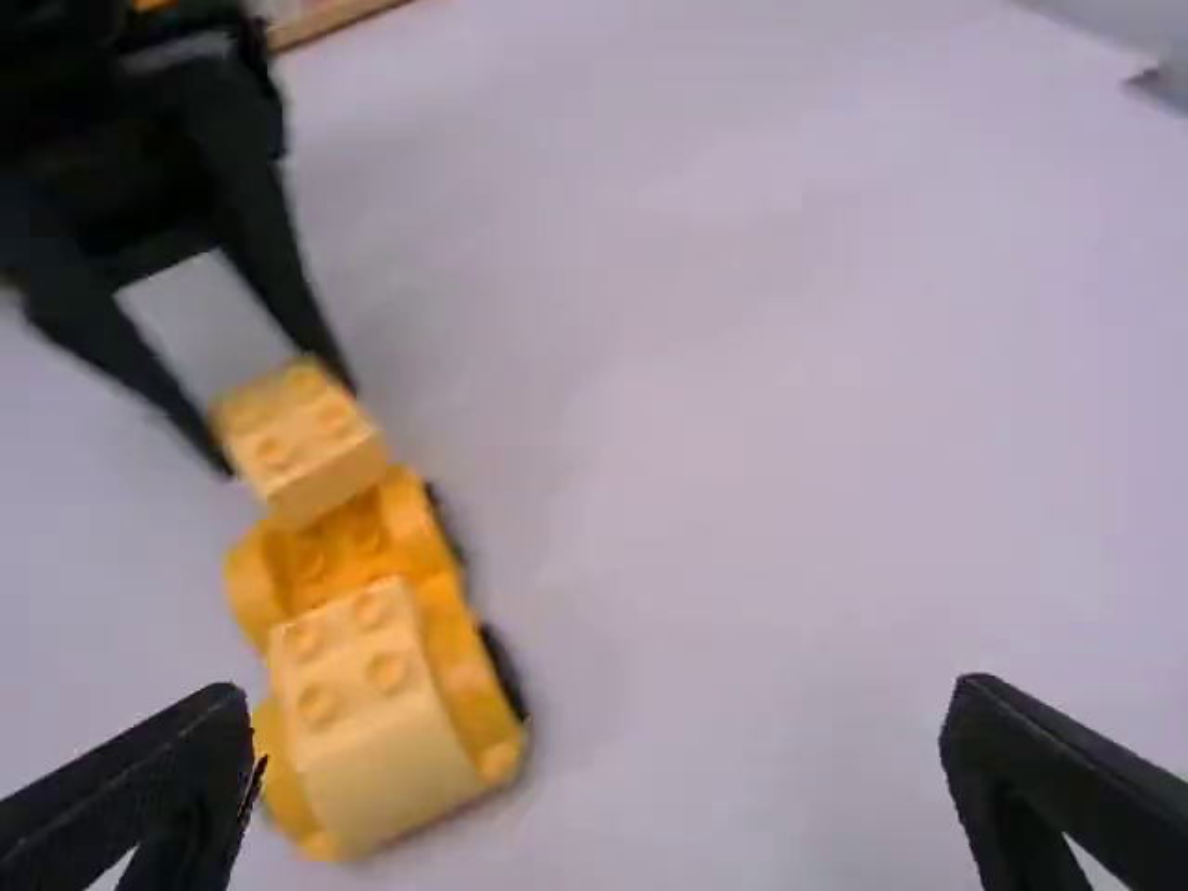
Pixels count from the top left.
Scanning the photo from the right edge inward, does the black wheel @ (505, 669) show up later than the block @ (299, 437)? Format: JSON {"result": "no"}
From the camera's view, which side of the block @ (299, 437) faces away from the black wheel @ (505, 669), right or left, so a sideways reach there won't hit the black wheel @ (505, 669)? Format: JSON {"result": "left"}
